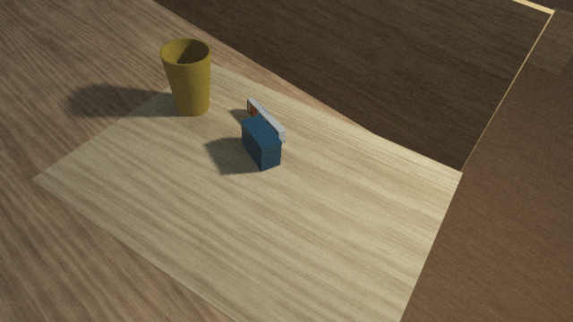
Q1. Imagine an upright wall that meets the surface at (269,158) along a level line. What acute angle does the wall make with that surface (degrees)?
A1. 0 deg

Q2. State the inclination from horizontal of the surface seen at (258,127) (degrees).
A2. 0 deg

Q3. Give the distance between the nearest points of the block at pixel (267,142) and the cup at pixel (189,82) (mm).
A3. 93 millimeters

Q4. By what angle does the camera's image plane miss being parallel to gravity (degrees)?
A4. 47 deg

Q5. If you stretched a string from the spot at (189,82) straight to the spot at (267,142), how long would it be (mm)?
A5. 161 millimeters

